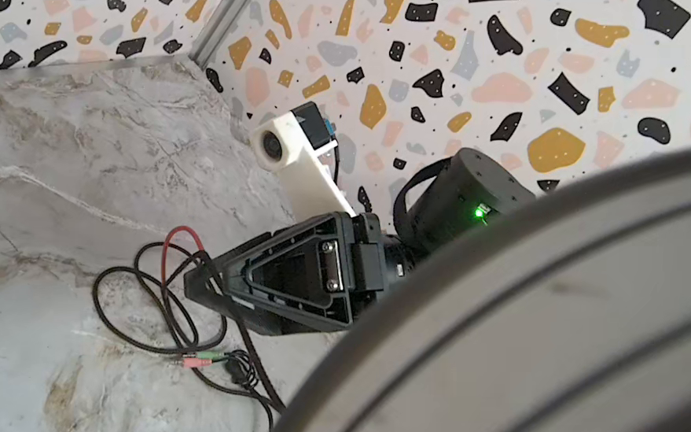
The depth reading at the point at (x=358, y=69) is 32.9 inches.
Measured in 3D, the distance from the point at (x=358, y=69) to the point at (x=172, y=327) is 19.2 inches.
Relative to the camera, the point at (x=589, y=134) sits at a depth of 30.3 inches.
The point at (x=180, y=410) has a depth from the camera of 19.0 inches.
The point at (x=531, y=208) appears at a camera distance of 2.5 inches.
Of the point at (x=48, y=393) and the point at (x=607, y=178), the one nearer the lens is the point at (x=607, y=178).
